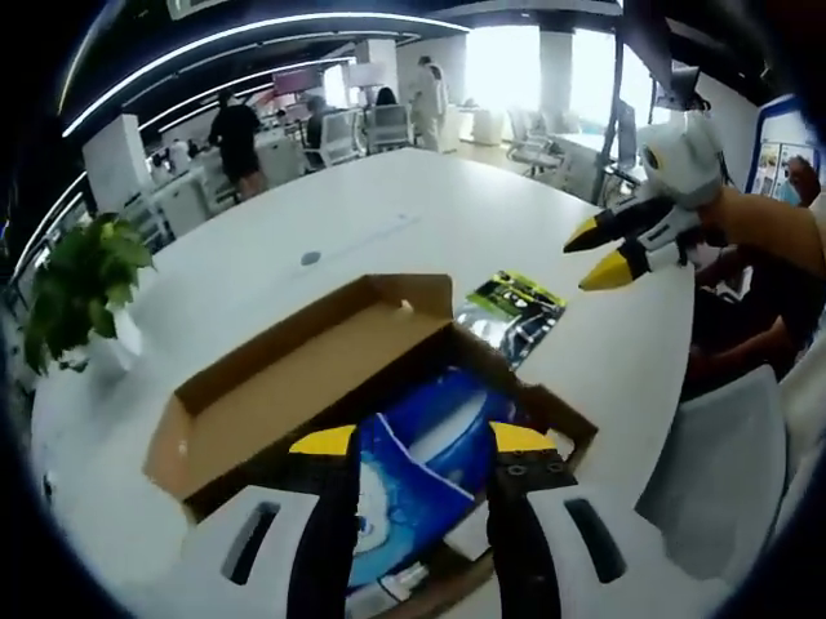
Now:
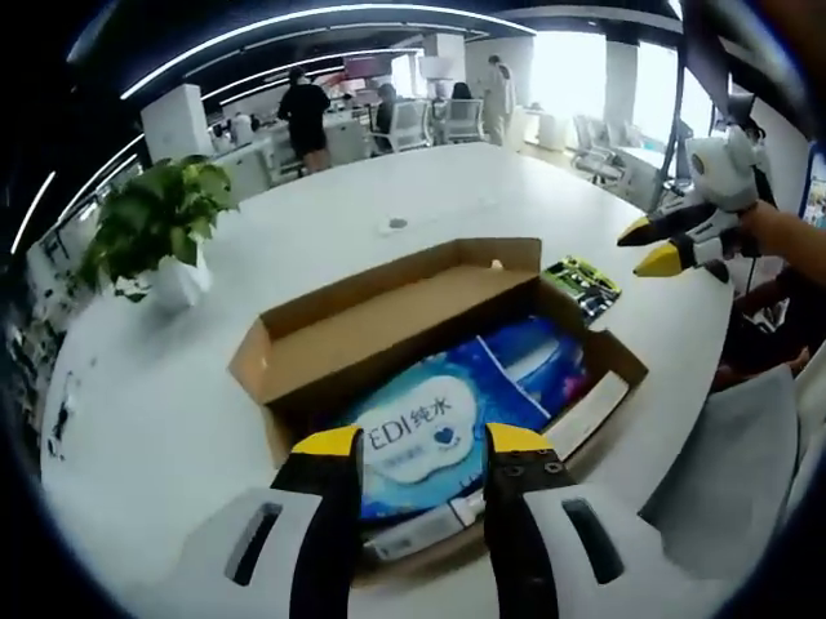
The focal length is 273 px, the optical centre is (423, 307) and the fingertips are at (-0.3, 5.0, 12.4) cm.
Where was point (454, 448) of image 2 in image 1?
[370, 535]
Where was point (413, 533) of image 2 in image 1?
[353, 606]
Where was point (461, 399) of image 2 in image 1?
[369, 484]
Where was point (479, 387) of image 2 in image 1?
[386, 471]
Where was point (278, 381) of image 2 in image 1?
[192, 472]
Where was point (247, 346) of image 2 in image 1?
[162, 432]
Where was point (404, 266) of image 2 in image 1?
[313, 314]
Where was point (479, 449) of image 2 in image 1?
[398, 533]
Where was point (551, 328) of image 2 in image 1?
[475, 381]
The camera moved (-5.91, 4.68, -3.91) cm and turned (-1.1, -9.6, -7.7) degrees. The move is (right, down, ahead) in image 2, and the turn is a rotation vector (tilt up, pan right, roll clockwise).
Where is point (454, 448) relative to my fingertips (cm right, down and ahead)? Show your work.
In image 1: (370, 535)
Lens distortion: too large to triangulate
Depth ≈ 19.4 cm
Right of the camera ≈ 2.5 cm
Down from the camera ≈ 11.1 cm
From the fingertips = (right, down, depth) - fingertips = (2.5, 11.1, 19.4) - (-0.3, 5.0, 12.4) = (2.8, 6.1, 7.0) cm
Between the fingers? no
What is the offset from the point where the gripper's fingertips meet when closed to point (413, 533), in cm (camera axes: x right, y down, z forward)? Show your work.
In image 1: (353, 606)
Lens distortion: too large to triangulate
Depth ≈ 15.6 cm
Right of the camera ≈ -0.7 cm
Down from the camera ≈ 17.3 cm
From the fingertips = (right, down, depth) - fingertips = (-0.7, 17.3, 15.6) - (-0.3, 5.0, 12.4) = (-0.4, 12.3, 3.2) cm
Between the fingers? no
